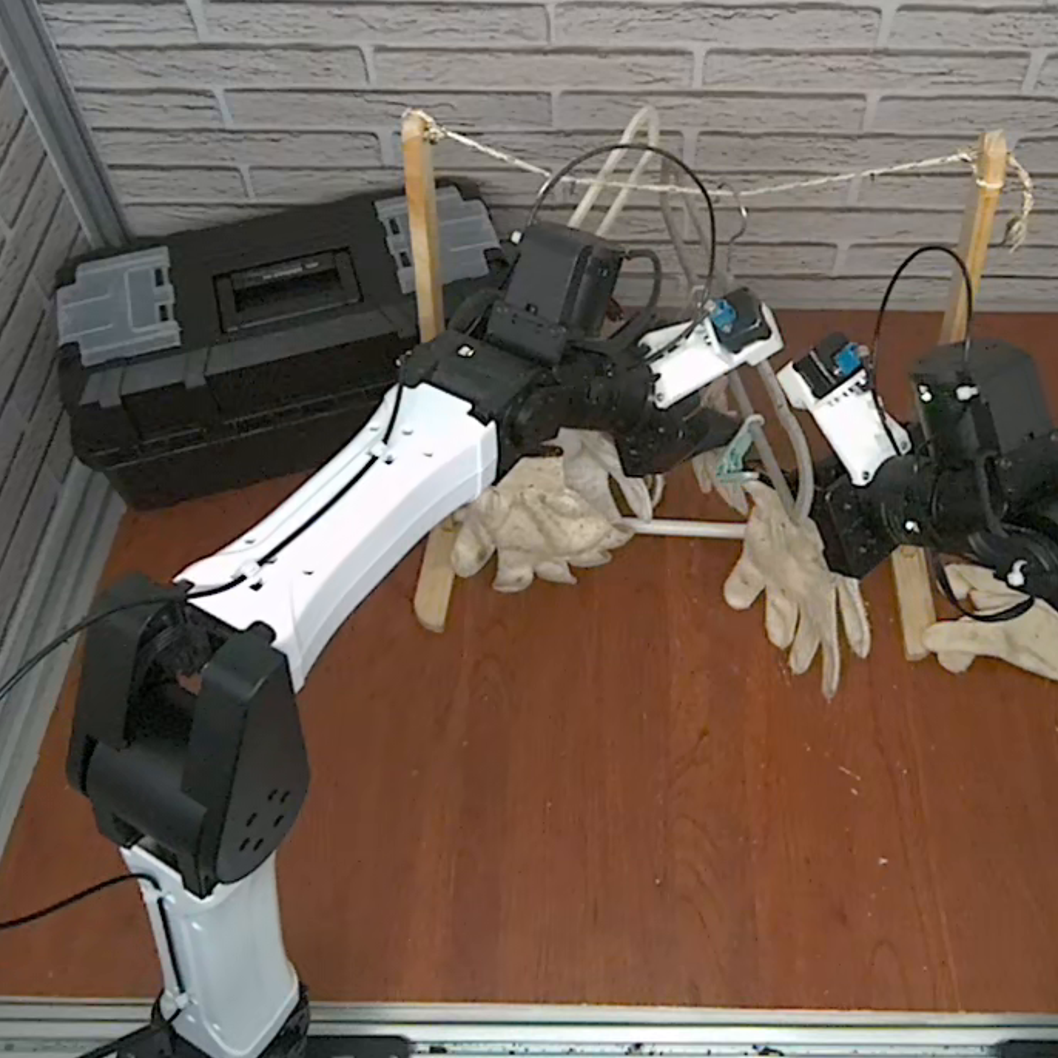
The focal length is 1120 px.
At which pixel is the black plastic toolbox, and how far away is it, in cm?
(221, 367), 95.0 cm
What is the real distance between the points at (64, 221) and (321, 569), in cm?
77.3
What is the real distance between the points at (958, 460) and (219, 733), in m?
0.406
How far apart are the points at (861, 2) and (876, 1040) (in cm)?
84.0
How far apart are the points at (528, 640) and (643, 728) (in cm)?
12.6
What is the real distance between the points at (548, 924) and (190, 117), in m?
0.807
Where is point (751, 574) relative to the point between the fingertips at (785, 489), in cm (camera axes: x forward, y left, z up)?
11.6, 1.1, -7.7
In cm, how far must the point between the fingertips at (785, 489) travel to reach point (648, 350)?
15.0
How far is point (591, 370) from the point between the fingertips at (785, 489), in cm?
18.4
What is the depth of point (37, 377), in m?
1.039
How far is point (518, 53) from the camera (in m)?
1.037
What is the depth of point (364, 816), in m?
0.879
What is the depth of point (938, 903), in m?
0.843
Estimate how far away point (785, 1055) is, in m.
0.786
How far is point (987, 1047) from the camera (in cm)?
79.2
